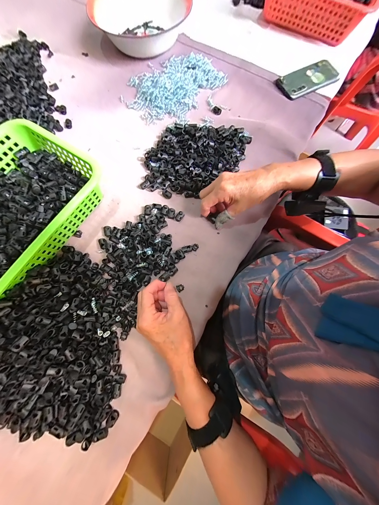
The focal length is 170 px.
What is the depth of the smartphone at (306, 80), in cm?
44.7
